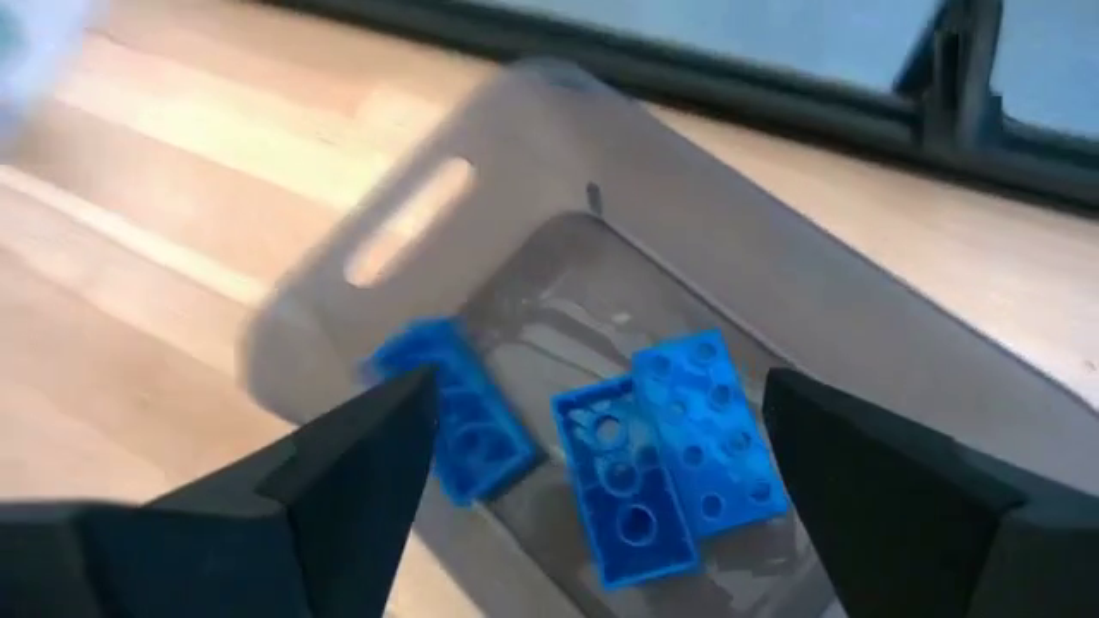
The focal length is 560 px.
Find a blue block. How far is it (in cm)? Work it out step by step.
Pixel: (639, 533)
Opposite edges: (591, 386), (653, 577)
Apparent size = √((653 - 591)² + (577 - 386)²) = 201 px
Actual size ≈ 5.8 cm
Distance from the camera = focal length · actual size / apparent size = 560 · 5.8 / 201 = 16.2 cm
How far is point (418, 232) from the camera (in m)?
0.256
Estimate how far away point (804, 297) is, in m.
0.205
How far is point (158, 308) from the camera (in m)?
0.269
